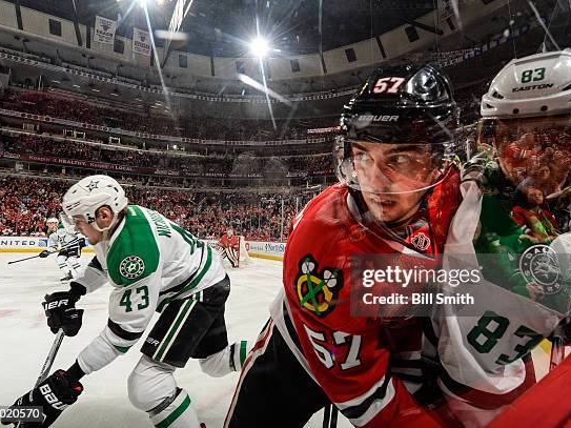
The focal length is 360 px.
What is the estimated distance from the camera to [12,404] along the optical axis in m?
1.10

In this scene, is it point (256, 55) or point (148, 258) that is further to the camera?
point (256, 55)

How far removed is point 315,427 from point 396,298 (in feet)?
2.81

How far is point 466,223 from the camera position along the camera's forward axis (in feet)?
1.59

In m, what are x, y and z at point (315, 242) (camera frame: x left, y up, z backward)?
(-0.05, -0.05, -0.58)

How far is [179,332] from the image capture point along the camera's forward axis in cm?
127

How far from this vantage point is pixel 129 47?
2128 mm

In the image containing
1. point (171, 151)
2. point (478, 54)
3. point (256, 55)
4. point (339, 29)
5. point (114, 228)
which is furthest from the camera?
point (171, 151)

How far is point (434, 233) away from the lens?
53 centimetres

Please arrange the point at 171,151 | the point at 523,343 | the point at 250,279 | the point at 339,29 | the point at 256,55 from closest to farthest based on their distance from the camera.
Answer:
the point at 523,343 → the point at 339,29 → the point at 256,55 → the point at 171,151 → the point at 250,279

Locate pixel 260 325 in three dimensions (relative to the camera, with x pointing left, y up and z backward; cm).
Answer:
(16, -72, -230)

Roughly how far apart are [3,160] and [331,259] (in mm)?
3727

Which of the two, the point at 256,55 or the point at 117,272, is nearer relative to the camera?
the point at 117,272

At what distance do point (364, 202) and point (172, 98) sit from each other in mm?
1731

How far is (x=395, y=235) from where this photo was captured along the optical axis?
0.56 m

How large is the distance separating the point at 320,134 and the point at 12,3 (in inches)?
168

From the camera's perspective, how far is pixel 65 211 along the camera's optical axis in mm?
1175

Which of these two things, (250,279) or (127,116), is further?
(250,279)

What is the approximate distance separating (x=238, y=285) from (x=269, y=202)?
2.04m

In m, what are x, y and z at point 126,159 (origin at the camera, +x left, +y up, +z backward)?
(1.04, 0.36, -2.37)

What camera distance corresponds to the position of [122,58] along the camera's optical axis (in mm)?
2178

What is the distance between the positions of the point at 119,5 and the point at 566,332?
8.53 ft

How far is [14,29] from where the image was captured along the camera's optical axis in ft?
12.0
